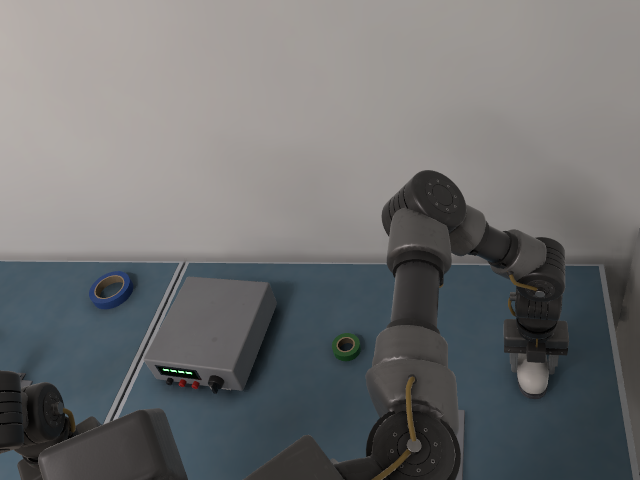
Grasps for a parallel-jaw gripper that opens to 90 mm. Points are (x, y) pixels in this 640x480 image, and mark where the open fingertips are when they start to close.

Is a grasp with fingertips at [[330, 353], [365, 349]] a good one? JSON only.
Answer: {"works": true}

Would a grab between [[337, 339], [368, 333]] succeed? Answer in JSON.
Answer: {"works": false, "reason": "slips"}

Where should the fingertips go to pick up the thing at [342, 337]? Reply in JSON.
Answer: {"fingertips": [[328, 354], [365, 343]]}

